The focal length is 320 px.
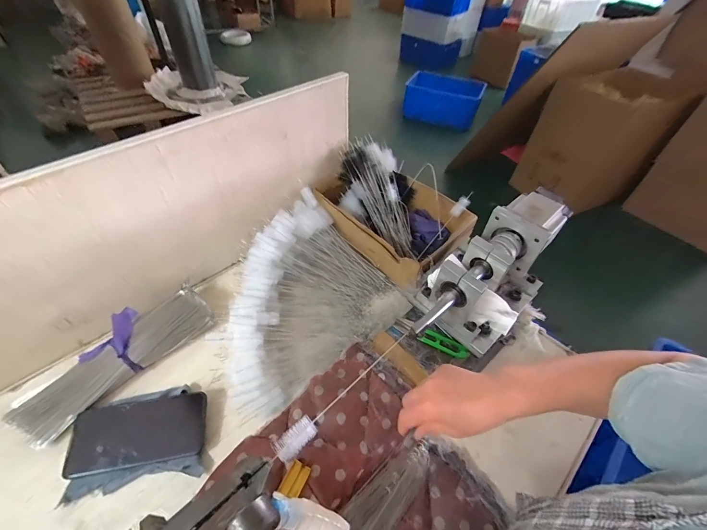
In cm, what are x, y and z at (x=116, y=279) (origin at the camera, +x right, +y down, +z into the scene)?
(-36.0, 2.2, 48.7)

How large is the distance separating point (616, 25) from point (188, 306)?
189.7 centimetres

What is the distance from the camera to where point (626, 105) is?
1612 mm

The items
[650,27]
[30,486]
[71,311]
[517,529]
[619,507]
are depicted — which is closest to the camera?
[619,507]

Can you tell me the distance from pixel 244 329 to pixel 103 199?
0.828 ft

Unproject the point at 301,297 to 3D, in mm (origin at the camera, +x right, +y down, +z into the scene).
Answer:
(-90, 58, 560)

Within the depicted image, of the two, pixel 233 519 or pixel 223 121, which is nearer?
pixel 233 519

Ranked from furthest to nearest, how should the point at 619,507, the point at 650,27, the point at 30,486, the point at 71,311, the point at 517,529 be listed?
1. the point at 650,27
2. the point at 71,311
3. the point at 30,486
4. the point at 517,529
5. the point at 619,507

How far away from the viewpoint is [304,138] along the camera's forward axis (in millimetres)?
595

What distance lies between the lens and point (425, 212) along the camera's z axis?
2.258 ft

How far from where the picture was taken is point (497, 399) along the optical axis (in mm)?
337

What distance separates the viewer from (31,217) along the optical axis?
1.235ft

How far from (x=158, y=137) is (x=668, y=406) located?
0.617 m

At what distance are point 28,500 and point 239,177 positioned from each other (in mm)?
501

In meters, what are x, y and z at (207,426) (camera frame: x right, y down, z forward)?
(-0.200, 0.221, 0.438)

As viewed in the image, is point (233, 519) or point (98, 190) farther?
point (98, 190)

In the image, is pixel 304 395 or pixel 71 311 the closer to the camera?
pixel 304 395

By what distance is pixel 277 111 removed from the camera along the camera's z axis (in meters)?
0.526

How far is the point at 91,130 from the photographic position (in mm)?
2104

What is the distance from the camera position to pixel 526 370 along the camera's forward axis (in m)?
0.362

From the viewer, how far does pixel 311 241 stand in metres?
0.601

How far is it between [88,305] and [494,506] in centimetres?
62.0

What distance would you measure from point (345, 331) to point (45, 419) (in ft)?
1.341
